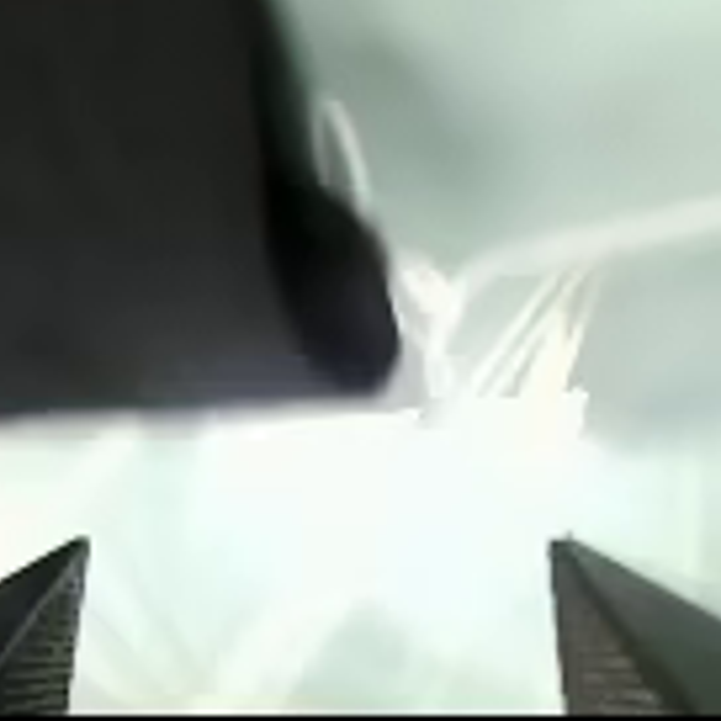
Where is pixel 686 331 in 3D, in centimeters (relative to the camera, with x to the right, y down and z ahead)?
(4.5, -0.4, 16.9)

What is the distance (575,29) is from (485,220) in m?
0.03

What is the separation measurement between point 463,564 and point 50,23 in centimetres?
11.8

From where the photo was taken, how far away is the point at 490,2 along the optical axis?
153 millimetres

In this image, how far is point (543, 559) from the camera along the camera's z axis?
21.1 centimetres

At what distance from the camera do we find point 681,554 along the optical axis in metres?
0.19

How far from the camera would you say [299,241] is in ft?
0.63

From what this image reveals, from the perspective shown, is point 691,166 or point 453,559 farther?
point 453,559

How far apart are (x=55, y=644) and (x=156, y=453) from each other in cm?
7.8

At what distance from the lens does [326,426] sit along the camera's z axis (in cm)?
21.8

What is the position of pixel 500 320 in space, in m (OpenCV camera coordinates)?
(0.021, -0.006, 0.184)

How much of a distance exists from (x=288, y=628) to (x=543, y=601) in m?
0.07

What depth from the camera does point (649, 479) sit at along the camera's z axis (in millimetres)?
189

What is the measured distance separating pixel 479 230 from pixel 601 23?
1.46 inches

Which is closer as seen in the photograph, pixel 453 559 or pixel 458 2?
pixel 458 2

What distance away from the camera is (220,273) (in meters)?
0.20

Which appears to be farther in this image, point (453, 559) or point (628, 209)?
point (453, 559)

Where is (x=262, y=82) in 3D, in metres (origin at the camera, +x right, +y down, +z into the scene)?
(-0.014, -0.041, 0.177)

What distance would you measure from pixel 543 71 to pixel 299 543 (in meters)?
0.12

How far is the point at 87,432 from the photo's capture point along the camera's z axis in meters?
0.26

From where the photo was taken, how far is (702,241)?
0.521 feet
